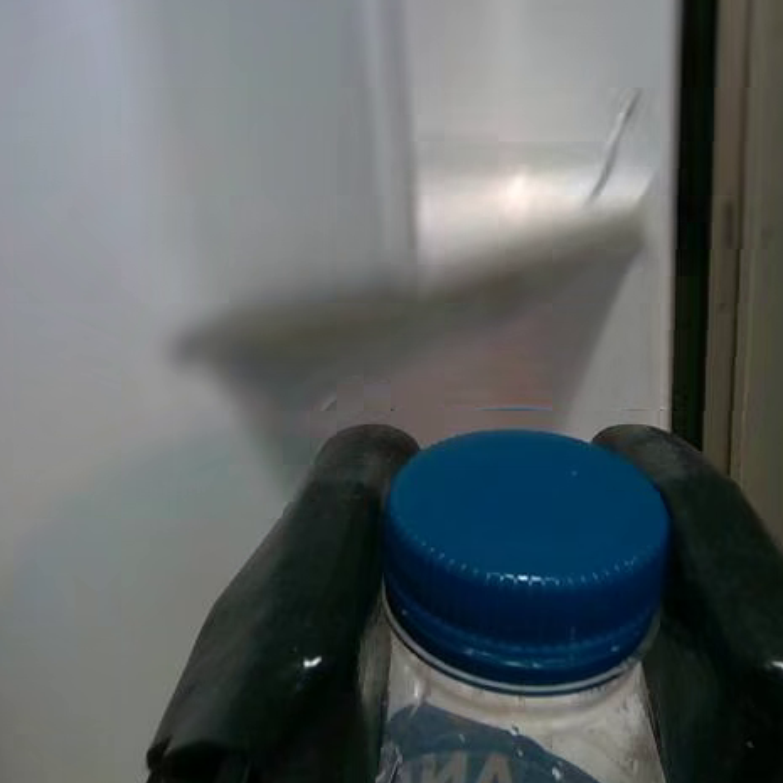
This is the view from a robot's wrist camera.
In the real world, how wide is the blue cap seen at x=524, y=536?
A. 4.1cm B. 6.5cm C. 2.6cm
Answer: C
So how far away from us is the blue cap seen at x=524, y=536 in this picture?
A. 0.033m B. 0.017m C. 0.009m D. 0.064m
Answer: D
